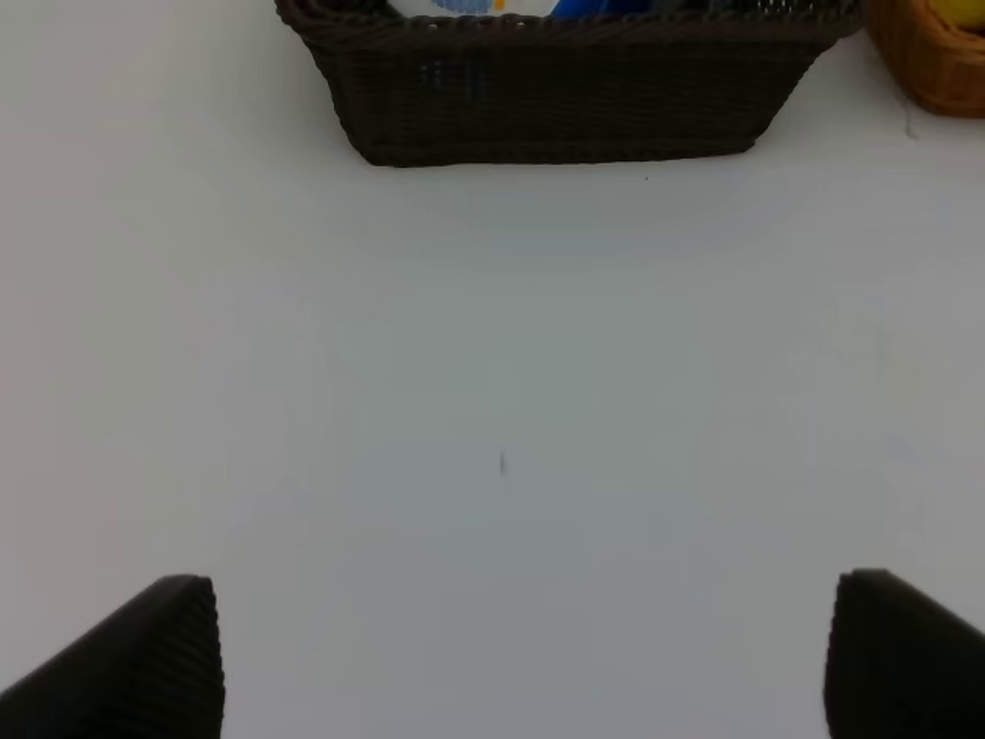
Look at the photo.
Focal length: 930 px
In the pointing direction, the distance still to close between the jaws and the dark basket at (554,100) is 41.6 cm.
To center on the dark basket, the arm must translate right.
